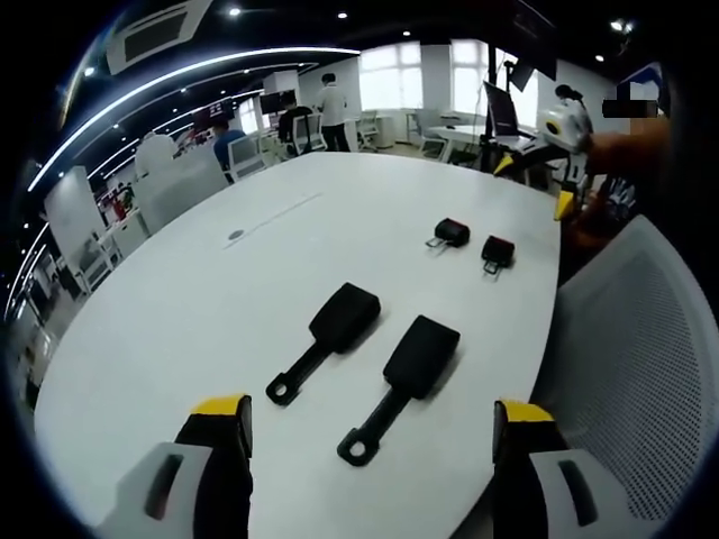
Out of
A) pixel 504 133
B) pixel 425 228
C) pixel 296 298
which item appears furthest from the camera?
pixel 504 133

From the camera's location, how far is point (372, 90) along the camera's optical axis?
11.998 ft

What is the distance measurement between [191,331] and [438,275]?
384 mm

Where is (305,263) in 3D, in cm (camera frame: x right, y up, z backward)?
(-10.5, 3.4, -37.5)

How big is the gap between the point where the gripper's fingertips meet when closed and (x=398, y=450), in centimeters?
10.9

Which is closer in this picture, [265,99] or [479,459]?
[479,459]

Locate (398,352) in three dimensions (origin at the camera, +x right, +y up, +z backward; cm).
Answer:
(2.7, -6.4, -21.9)

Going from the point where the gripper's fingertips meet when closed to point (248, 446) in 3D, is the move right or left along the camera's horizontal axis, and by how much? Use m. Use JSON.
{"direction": "left", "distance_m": 0.054}

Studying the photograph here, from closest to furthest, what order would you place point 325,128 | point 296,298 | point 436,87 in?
point 296,298
point 325,128
point 436,87

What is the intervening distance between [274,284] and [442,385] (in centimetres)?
27.2

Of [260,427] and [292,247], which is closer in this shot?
[260,427]

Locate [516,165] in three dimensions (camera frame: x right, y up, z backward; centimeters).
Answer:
(24.9, 20.2, -31.3)

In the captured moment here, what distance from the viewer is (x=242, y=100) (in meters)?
3.204

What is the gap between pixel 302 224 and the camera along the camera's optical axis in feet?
1.554

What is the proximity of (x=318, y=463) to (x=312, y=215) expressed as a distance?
46.2 cm

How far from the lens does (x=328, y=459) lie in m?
0.171

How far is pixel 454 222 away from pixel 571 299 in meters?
0.229

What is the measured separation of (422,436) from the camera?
18.1 cm

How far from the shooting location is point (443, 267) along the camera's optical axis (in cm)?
33.7

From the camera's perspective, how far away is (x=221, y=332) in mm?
284

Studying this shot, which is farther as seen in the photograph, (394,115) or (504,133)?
(394,115)

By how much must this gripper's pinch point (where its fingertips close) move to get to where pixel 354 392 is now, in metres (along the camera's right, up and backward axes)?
(-0.019, -0.049, -0.104)

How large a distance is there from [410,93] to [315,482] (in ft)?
16.744

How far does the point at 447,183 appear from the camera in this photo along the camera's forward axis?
582mm

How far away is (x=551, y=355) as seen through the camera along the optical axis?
0.234 metres

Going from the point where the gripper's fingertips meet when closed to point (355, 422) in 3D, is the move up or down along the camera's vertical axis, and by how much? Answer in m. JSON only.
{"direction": "down", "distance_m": 0.071}

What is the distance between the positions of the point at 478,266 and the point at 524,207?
0.996 feet
